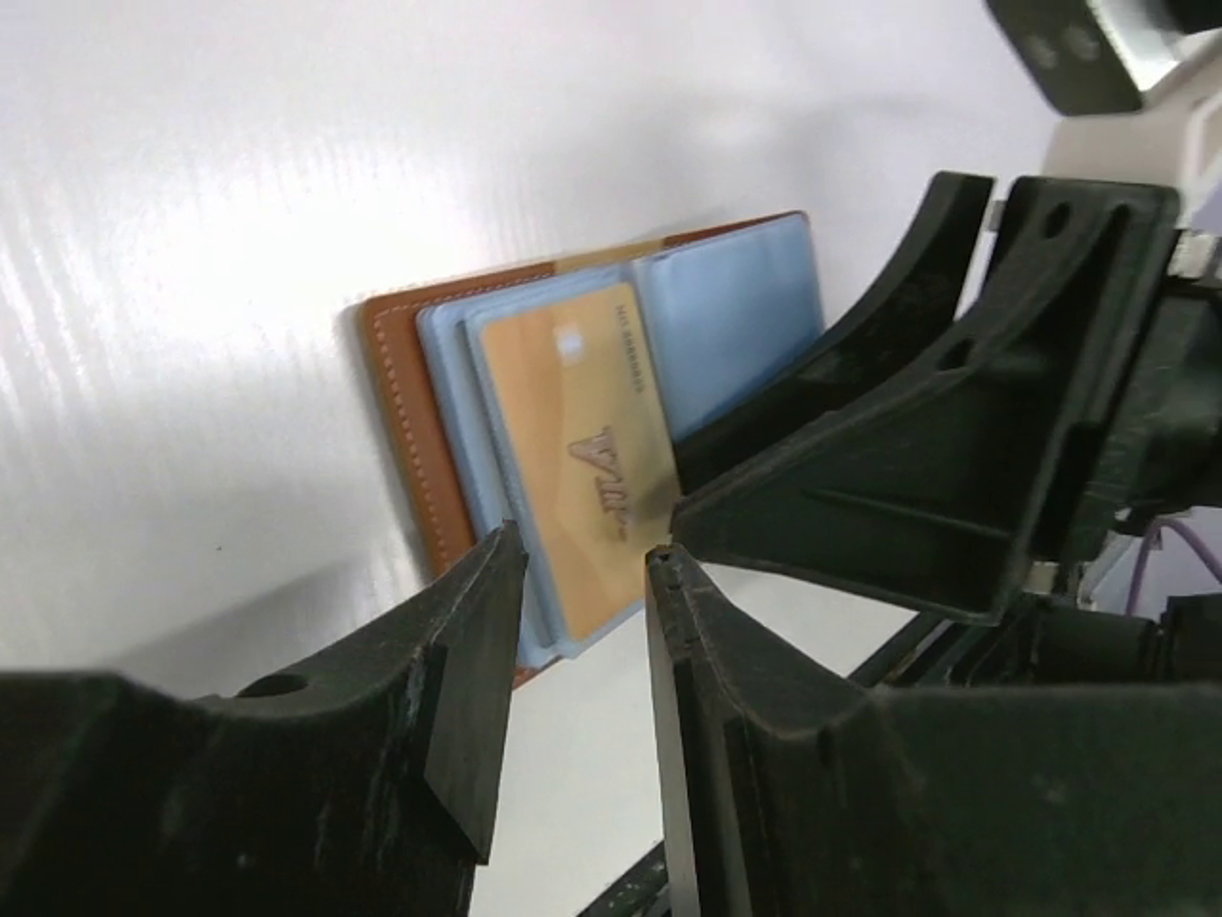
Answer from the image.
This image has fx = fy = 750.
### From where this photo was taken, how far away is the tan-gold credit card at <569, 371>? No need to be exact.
20 cm.

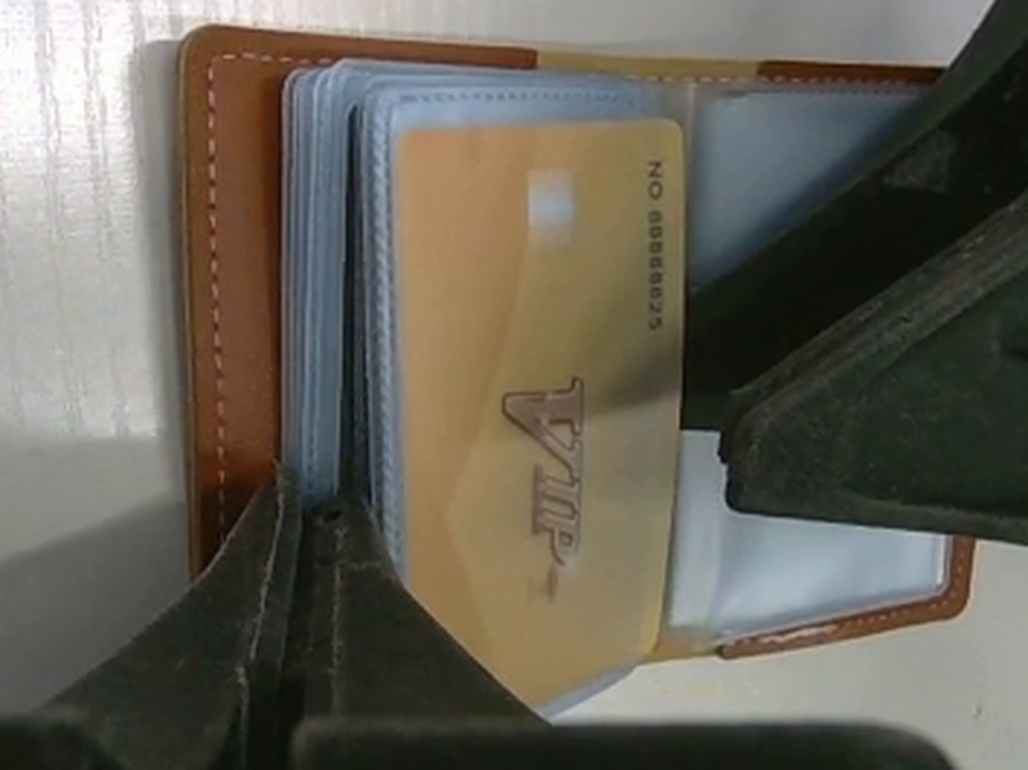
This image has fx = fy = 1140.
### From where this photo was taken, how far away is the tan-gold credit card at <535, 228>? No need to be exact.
16 cm.

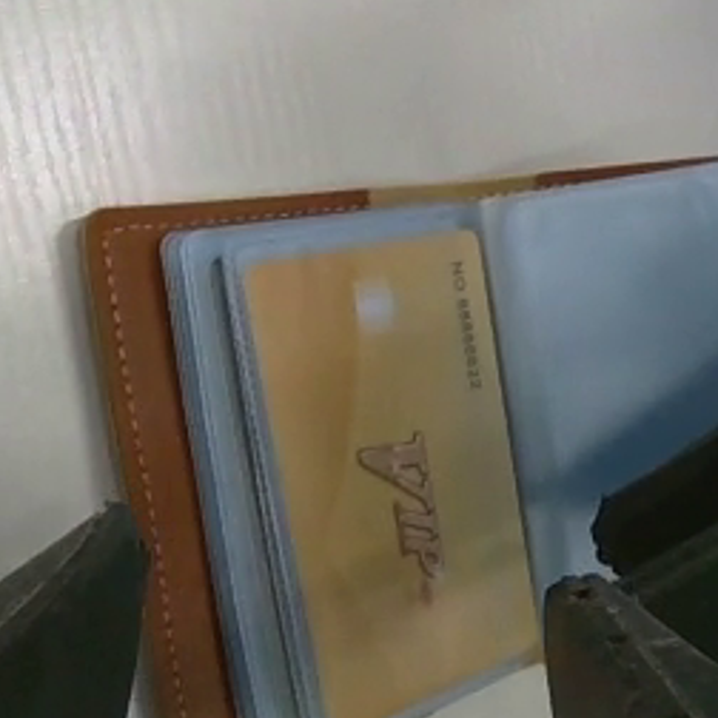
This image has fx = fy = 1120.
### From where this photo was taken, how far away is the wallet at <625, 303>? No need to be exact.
23 cm.

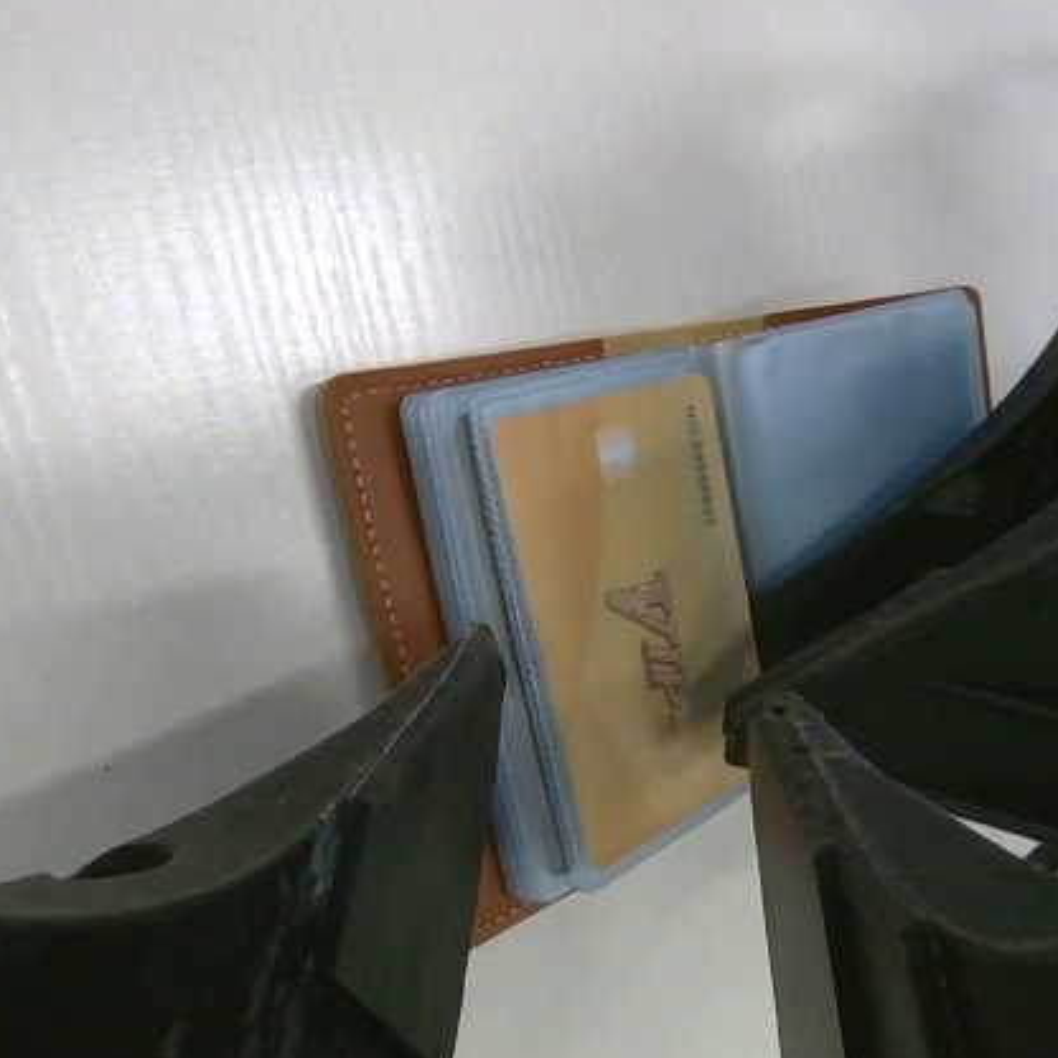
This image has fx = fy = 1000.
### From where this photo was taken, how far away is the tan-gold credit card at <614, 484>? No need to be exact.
19 cm.

